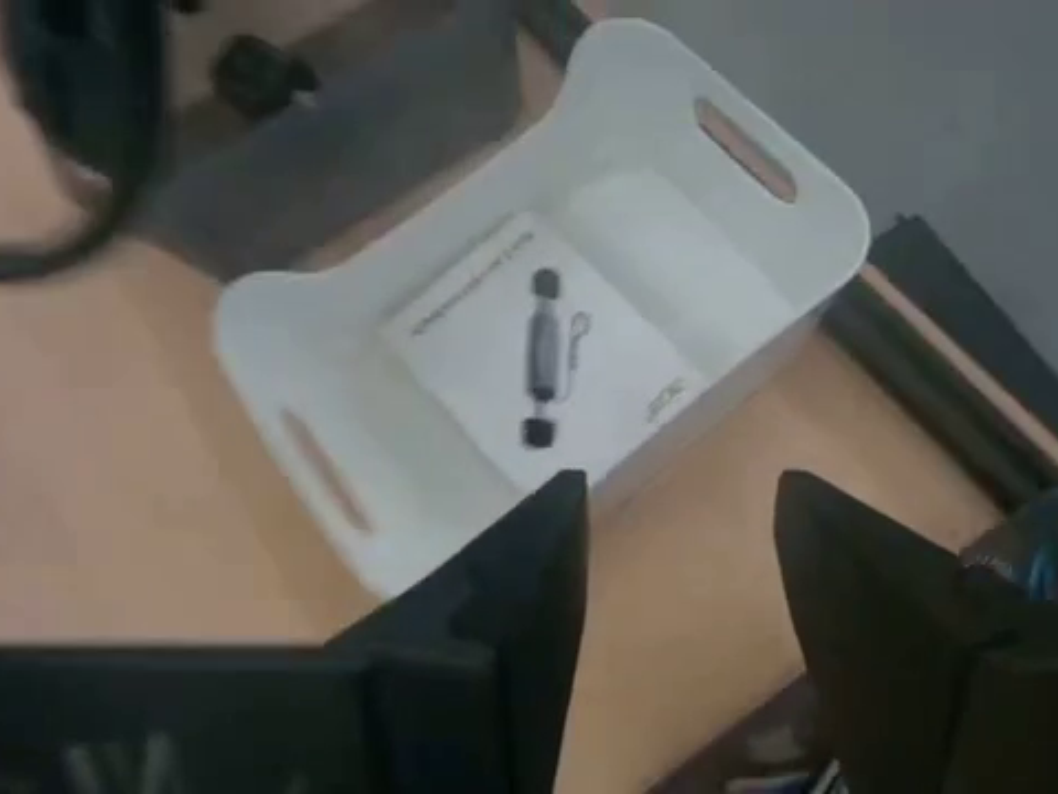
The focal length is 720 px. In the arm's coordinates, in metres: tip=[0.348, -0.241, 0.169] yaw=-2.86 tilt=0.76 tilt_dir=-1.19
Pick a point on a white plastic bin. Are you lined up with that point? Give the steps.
White plastic bin: pixel (768, 250)
Going straight down, the gripper lands at: (669, 623)
Error right in the picture ≈ 0.044 m
Error up in the picture ≈ 0.144 m
Picture right, in the arm's axes = (cos(yaw), sin(yaw)) = (cos(-2.86), sin(-2.86)) = (-0.961, -0.278)
Picture up, in the arm's axes = (-sin(yaw), cos(yaw)) = (0.278, -0.961)
Move = error right × picture right + error up × picture up = 0.044 × (-0.961, -0.278) + 0.144 × (0.278, -0.961) = (-0.002, -0.151) m
Goal = tip + move = (0.348, -0.241) + (-0.002, -0.151) = (0.346, -0.392) m
Distance to move = √((-0.002)² + (-0.151)²) = 0.151 m
Lined up (within 0.02 m)? 0.151 ≥ 0.02, so no
